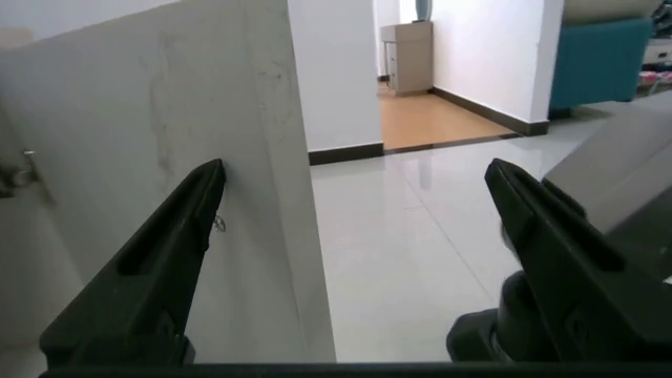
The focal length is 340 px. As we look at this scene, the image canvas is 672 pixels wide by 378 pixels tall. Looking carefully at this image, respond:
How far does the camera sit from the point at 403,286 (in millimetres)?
994

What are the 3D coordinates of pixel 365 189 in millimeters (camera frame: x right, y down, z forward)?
(144, -22, 1541)

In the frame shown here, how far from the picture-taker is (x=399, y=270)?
3.490 feet

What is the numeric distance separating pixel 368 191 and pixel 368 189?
0.52 inches

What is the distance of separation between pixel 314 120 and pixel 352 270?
37.56 inches

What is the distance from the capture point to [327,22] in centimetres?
151.4

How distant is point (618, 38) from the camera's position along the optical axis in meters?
1.961

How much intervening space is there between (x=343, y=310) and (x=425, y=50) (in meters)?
3.198

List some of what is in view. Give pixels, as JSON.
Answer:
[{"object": "swung-out cabinet door", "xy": [210, 156]}]

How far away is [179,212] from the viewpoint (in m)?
0.099

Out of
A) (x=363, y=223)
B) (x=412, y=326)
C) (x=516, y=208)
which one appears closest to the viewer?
(x=516, y=208)

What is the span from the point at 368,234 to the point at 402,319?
1.297 feet

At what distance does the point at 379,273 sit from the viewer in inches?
41.22

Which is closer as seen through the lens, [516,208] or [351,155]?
[516,208]

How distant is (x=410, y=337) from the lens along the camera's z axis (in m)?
0.839

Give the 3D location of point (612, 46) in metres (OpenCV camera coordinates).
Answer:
(1.629, -0.862, 1.969)

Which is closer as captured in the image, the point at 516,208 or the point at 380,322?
the point at 516,208

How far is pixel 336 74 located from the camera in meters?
1.609
